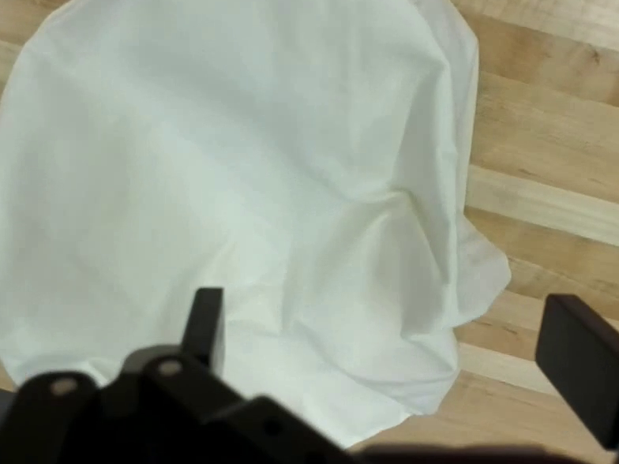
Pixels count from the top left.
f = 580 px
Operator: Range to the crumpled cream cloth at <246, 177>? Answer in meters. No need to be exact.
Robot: 0.33 m
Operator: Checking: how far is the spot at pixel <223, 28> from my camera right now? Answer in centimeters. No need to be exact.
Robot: 26 cm
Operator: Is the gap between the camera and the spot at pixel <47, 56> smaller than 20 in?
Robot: Yep
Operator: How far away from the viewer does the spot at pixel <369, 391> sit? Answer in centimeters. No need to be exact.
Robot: 43 cm
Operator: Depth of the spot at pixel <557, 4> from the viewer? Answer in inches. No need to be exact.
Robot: 12 in
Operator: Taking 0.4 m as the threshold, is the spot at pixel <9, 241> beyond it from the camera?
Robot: Nope
